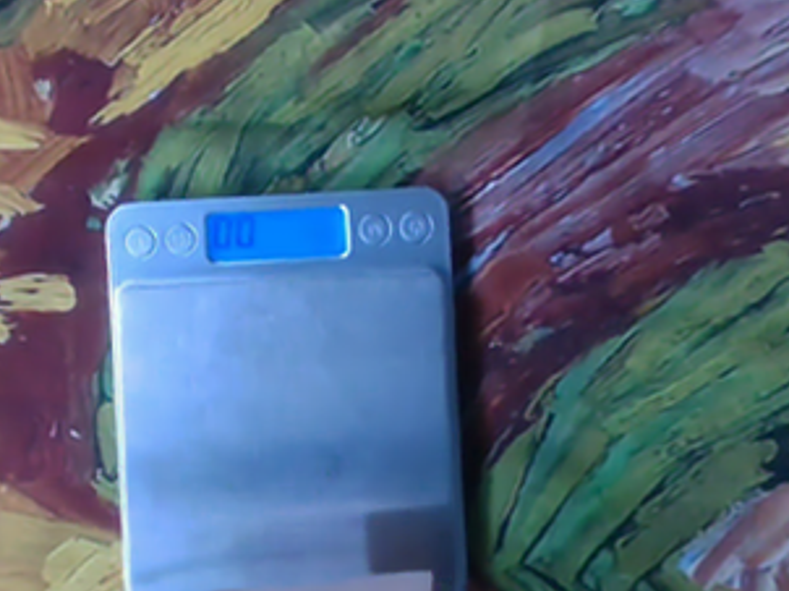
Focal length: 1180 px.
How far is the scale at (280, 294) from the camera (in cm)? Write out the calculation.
Actual size ≈ 9.8 cm
Opposite edges: (118, 411), (452, 394)
Apparent size = sqrt((452 - 118)^2 + (411 - 394)^2) = 334 px
Distance = focal length * actual size / apparent size = 1180 * 9.8 / 334 = 34.6 cm
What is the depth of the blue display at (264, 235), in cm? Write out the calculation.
Actual size ≈ 4.1 cm
Opposite edges: (207, 239), (345, 231)
Apparent size = sqrt((345 - 207)^2 + (239 - 231)^2) = 138 px
Distance = focal length * actual size / apparent size = 1180 * 4.1 / 138 = 35.1 cm
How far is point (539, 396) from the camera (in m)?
0.351
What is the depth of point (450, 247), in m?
0.344
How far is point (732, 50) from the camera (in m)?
0.346
